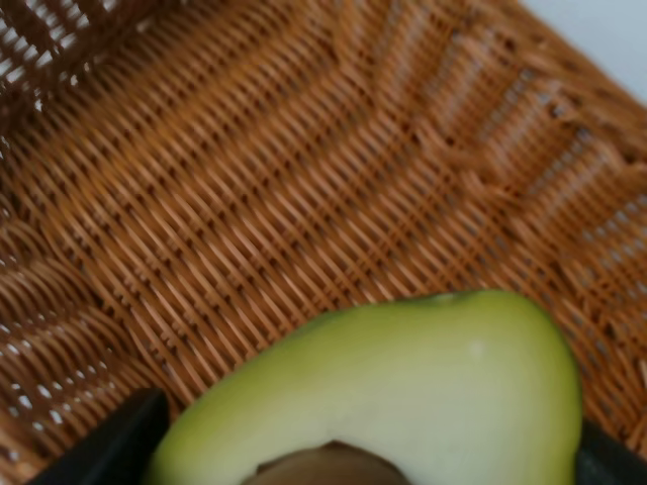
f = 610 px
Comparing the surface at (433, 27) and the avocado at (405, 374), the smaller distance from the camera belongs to the avocado at (405, 374).
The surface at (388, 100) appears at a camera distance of 23.2 cm.
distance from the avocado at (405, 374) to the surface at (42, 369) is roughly 12.8 cm
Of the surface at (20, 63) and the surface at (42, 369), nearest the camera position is the surface at (42, 369).
